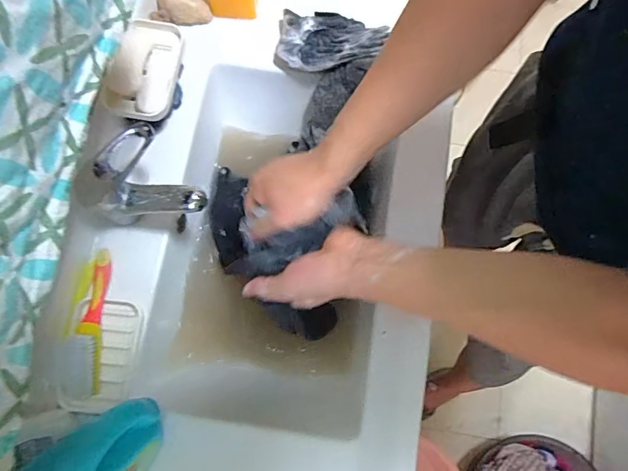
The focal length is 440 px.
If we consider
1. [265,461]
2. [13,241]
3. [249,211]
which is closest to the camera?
[13,241]

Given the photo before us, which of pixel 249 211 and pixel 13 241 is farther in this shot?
pixel 249 211

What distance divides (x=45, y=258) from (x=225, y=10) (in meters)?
0.484

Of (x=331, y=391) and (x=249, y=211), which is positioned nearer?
(x=249, y=211)

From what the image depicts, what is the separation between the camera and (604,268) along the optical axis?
0.340m

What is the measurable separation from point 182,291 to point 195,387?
0.439 ft

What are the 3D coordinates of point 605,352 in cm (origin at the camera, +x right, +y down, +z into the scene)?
(19.9, 8.0, 30.0)

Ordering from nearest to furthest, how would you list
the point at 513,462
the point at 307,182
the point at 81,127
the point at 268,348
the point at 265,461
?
the point at 81,127 → the point at 307,182 → the point at 265,461 → the point at 268,348 → the point at 513,462

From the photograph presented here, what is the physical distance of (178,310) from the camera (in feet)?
2.033

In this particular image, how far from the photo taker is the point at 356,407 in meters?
0.537

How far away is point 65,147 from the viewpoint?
0.917 feet

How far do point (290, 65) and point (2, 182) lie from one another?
453 millimetres

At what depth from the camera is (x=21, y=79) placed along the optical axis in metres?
0.231

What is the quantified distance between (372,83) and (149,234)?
1.162 ft

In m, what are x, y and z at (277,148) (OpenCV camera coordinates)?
(-0.058, -0.140, 0.702)

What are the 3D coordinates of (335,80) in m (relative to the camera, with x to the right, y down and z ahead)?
(0.029, -0.216, 0.612)

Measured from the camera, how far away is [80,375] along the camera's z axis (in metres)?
0.501

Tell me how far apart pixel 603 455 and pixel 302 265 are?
1.188 m

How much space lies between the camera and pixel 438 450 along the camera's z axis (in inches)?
47.72

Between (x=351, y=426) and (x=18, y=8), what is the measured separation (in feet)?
1.615

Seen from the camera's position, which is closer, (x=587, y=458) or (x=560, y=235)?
(x=560, y=235)

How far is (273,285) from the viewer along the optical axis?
1.492 feet

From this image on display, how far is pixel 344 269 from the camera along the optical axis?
426mm
